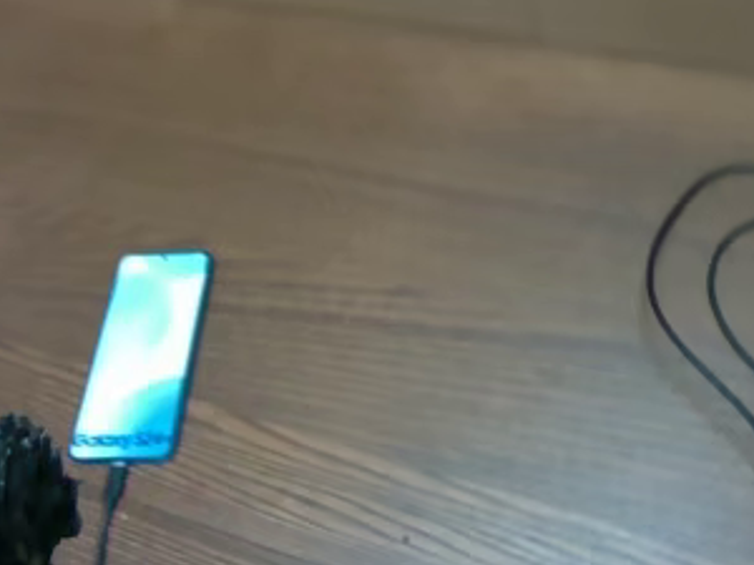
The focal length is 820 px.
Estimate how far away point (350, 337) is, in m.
0.587
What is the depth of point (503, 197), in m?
0.634
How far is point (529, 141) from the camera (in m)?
0.660
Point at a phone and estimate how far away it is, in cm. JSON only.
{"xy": [136, 387], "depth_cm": 57.9}
